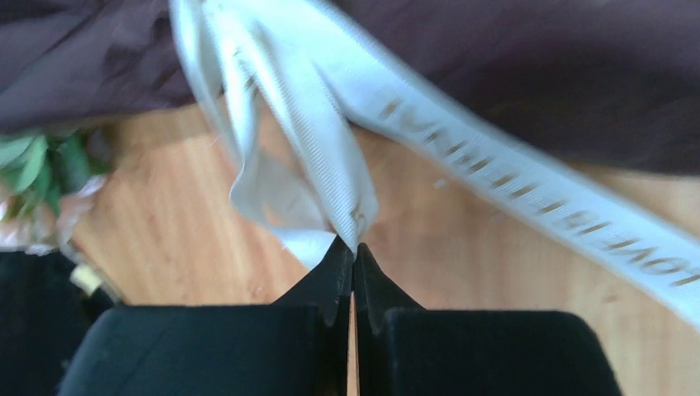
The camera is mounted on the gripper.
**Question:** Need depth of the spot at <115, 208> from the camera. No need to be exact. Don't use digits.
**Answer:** Two hundred ninety-nine millimetres

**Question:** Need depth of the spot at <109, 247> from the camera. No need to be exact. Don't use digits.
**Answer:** Three hundred thirty-three millimetres

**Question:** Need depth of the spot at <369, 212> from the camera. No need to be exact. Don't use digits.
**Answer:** One hundred thirty-six millimetres

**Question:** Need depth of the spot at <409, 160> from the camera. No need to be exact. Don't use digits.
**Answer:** One hundred forty-eight millimetres

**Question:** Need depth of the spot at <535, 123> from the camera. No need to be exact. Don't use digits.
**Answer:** One hundred eighteen millimetres

